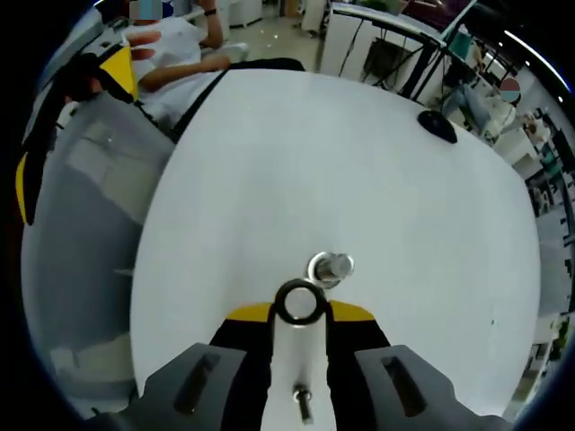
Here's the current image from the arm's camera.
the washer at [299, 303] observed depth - 172 mm
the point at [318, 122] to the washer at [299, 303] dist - 243 mm
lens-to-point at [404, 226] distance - 210 mm
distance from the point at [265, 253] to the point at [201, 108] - 276 mm
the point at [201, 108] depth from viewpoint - 264 mm
